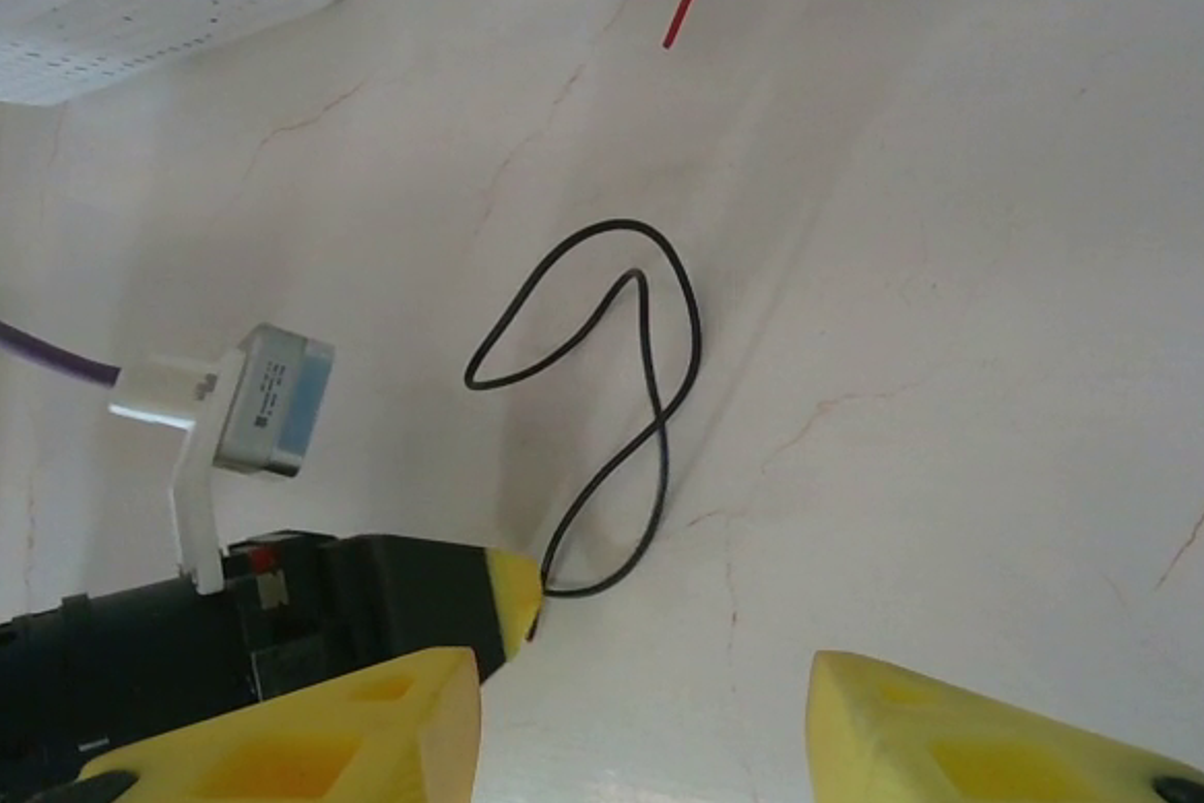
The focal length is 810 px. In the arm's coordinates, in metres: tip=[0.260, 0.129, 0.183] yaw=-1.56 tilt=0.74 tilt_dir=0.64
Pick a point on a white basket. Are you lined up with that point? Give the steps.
White basket: at (79, 15)
Going straight down, the gripper lands at: (911, 568)
Offset right in the image ≈ -0.324 m
Offset up in the image ≈ 0.228 m
Image right, in the arm's axes = (cos(yaw), sin(yaw)) = (cos(-1.56), sin(-1.56)) = (0.011, -1.000)
Image up, in the arm's axes = (-sin(yaw), cos(yaw)) = (1.000, 0.011)
Move = offset right × image right + offset up × image up = -0.324 × (0.011, -1.000) + 0.228 × (1.000, 0.011) = (0.224, 0.327) m
Goal = tip + move = (0.260, 0.129) + (0.224, 0.327) = (0.484, 0.456) m
Length of the move = √(0.224² + 0.327²) = 0.396 m
Lined up (within 0.02 m)? 0.396 ≥ 0.02, so no
